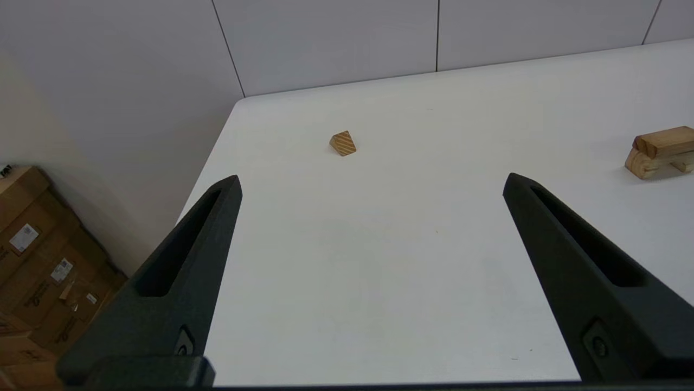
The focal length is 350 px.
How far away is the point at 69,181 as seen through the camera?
894 millimetres

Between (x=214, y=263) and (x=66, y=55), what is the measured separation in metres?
0.789

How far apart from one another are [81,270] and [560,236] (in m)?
1.237

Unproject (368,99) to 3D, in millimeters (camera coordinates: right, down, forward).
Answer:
(31, -186, 643)

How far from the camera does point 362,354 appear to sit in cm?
29.5

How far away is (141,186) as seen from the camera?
2.815 feet

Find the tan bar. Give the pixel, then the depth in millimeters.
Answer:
(662, 142), 383 millimeters

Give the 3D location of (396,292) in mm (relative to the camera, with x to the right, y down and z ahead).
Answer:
(43, 88, 335)

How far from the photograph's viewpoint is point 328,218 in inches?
16.61

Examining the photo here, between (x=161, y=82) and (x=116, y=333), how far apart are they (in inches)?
29.51

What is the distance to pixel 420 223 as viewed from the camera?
39.9 centimetres

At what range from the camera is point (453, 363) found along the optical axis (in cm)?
28.0

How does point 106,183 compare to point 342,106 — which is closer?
point 342,106

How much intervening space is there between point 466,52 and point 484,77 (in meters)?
0.065

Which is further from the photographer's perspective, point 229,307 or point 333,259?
point 333,259

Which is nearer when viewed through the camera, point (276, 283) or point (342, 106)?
point (276, 283)

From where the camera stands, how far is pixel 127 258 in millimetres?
1112

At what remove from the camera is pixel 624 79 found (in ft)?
1.953
